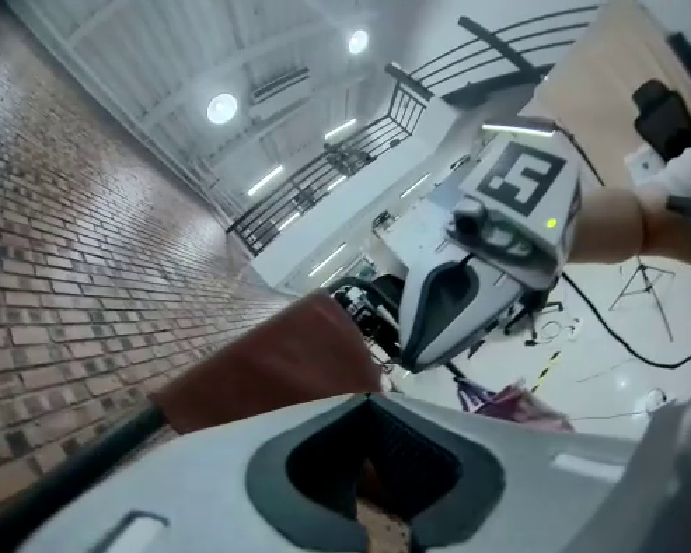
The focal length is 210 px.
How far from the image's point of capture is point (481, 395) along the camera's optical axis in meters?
0.468

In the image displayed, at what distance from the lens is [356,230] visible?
467.8 centimetres

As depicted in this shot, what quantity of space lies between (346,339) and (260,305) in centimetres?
232.4

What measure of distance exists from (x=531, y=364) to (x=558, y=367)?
263mm

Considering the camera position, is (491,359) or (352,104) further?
(352,104)

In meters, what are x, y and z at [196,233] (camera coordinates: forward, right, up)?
(2.271, -1.762, 0.534)

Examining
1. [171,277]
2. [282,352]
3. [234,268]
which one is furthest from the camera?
[234,268]

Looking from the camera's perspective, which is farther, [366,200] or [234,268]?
[366,200]

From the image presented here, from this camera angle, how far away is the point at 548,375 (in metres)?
1.156

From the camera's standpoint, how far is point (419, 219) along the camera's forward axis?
3.195 m

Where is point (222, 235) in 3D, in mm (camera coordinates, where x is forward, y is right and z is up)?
(3410, -2114, 715)

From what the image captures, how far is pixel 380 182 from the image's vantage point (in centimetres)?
403.9

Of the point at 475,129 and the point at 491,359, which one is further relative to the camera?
the point at 475,129

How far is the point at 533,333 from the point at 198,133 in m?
6.275

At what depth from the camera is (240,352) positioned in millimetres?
200

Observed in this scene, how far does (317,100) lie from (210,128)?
268.2cm

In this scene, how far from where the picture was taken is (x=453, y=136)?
3.771 metres

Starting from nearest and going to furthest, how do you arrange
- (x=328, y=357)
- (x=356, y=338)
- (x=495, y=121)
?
(x=328, y=357) < (x=356, y=338) < (x=495, y=121)

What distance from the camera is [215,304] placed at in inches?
56.64

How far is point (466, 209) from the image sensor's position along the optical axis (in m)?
0.154

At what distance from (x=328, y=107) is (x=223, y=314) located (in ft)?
20.046

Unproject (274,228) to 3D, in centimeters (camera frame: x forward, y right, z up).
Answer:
(425.8, -146.5, 98.2)

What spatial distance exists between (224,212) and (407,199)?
436.6 centimetres
